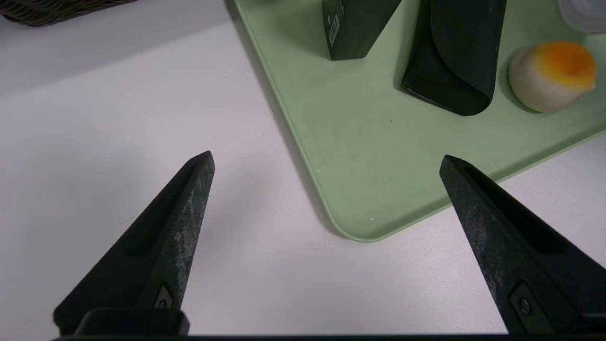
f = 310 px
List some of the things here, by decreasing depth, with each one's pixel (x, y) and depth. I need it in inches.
- green tray: [372, 151]; 10.4 in
- orange and white bun: [548, 77]; 10.0 in
- dark green box: [352, 27]; 8.8 in

